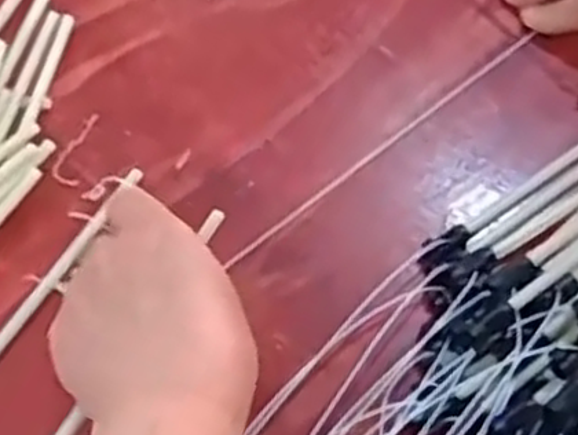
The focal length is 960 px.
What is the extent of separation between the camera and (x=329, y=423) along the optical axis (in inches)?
16.86

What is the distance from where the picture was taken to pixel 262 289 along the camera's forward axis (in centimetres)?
45.8

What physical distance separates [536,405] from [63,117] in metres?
0.270

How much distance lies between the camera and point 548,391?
408 millimetres

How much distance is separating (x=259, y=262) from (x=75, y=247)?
0.089m

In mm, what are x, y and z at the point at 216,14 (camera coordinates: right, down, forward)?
(-37, -105, 513)

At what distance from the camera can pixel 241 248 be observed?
466 millimetres

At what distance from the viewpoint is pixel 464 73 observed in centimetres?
49.7

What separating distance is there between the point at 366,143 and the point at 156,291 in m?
0.162

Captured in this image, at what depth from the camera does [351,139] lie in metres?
0.487

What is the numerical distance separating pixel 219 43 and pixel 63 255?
0.136 m

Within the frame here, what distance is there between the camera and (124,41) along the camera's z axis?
50.9cm

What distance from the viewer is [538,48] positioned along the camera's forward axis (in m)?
0.496

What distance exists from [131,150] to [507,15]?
0.204m

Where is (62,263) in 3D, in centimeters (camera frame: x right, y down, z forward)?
(-10.8, 2.3, 46.4)

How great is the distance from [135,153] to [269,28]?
9.5 centimetres

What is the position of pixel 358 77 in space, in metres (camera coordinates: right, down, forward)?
(0.036, -0.071, 0.499)

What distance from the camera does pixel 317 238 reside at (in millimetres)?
466
